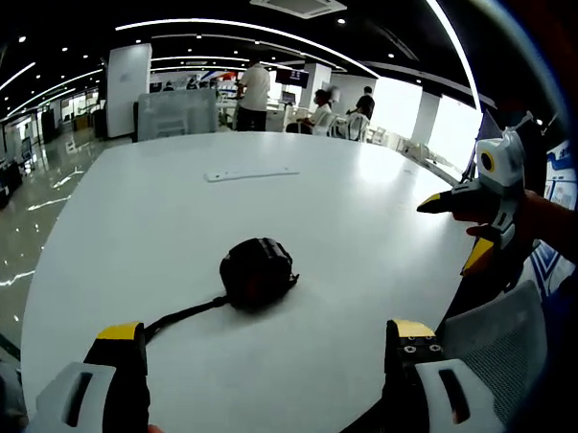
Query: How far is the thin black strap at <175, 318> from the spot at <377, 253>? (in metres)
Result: 0.37
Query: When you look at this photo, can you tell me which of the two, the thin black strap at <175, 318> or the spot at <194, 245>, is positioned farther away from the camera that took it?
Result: spot at <194, 245>
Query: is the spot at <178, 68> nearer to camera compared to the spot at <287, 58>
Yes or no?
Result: yes
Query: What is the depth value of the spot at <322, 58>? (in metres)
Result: 4.80
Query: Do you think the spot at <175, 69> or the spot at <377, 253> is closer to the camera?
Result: spot at <377, 253>
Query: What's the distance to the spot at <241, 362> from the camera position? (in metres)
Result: 0.18
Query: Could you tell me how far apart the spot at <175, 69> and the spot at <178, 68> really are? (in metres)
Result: 0.11
